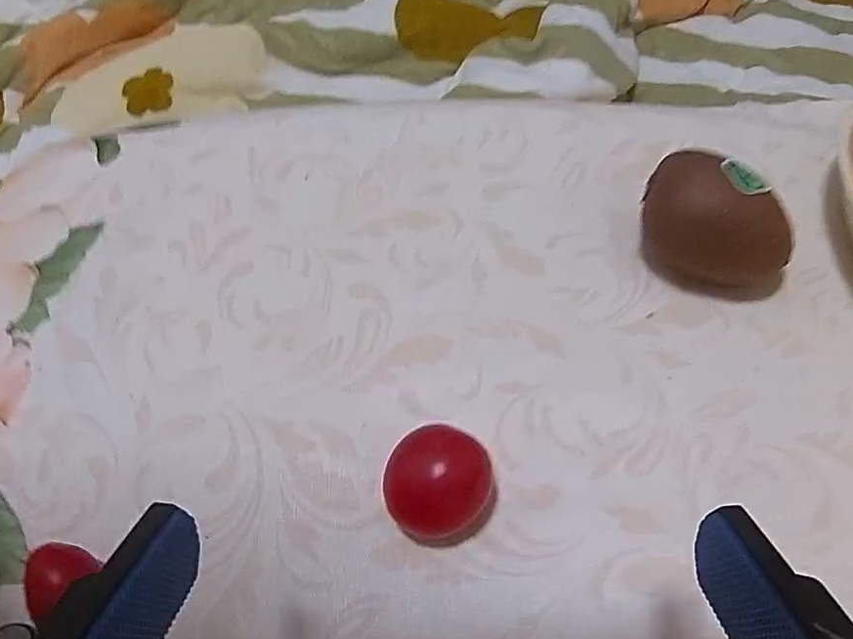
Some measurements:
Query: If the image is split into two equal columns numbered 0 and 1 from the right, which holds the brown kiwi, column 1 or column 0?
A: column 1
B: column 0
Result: B: column 0
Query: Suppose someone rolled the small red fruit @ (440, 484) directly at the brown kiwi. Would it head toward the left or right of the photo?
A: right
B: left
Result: A: right
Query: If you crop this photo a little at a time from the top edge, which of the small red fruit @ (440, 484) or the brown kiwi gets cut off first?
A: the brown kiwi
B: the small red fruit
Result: A: the brown kiwi
